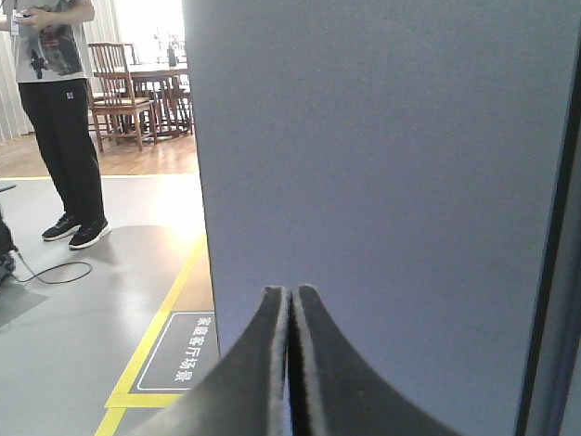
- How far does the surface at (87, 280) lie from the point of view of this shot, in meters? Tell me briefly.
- It's roughly 2.16m from the lens.
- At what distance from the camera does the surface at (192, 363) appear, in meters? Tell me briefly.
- The camera is 1.55m from the surface at (192, 363).
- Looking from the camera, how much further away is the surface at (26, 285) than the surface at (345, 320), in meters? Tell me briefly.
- The surface at (26, 285) is 1.62m farther back.
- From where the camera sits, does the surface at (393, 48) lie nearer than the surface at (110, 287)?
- Yes
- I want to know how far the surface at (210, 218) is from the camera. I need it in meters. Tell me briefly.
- The camera is 0.53m from the surface at (210, 218).
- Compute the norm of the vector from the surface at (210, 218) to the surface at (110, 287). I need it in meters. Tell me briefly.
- Around 1.74m, point to point.
